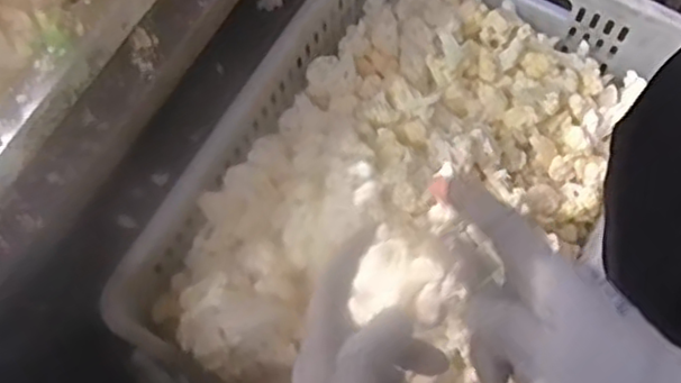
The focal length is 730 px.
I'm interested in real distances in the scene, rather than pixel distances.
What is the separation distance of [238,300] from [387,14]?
371 millimetres

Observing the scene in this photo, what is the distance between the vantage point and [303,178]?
0.66 meters

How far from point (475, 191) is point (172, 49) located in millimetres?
294

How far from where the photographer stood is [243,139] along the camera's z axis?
2.257 ft

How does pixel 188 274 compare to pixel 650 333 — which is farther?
pixel 188 274

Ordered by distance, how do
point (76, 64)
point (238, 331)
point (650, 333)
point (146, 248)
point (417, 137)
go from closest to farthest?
point (650, 333)
point (76, 64)
point (238, 331)
point (146, 248)
point (417, 137)

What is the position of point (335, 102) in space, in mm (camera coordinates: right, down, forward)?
(-4, -88, 731)

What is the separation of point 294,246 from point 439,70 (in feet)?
0.82

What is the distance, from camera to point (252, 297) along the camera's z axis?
0.59m

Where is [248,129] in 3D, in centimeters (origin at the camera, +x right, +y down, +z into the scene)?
(-8.5, -5.8, 69.2)

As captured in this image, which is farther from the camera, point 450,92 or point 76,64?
point 450,92

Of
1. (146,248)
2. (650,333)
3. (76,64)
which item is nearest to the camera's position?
(650,333)

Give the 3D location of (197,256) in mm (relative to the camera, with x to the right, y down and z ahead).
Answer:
(-130, 59, 681)

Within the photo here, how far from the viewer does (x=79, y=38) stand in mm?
482

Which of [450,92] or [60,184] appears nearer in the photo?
[60,184]

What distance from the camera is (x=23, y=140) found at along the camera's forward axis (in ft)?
1.52

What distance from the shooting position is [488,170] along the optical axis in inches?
26.40

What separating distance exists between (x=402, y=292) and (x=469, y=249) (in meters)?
0.05

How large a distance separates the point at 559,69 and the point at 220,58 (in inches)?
13.44

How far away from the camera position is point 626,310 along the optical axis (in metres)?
0.33

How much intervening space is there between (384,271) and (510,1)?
49.6cm

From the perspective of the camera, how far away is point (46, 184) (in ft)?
1.69

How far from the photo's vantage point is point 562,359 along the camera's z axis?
0.32 m
